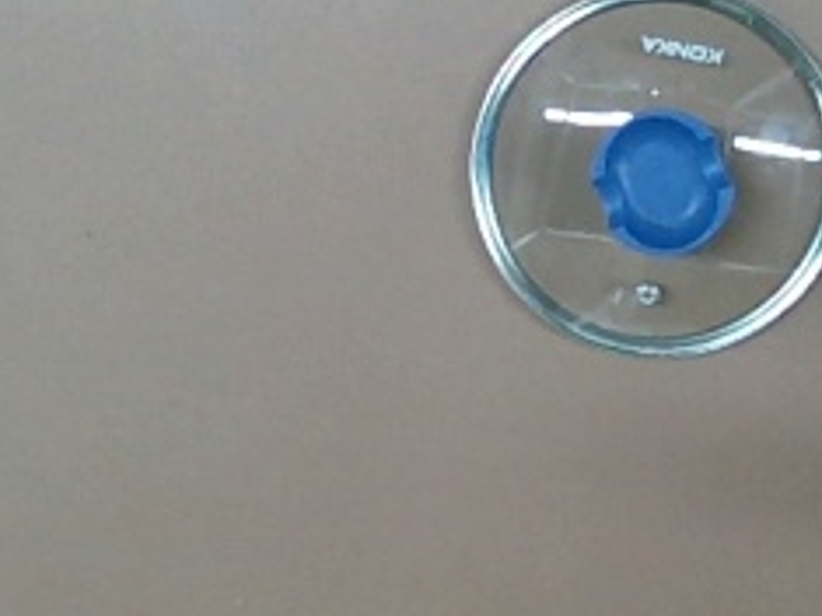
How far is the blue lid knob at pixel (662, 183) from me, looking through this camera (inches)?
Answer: 22.4 in
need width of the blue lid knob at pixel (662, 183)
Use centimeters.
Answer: 5.3 cm
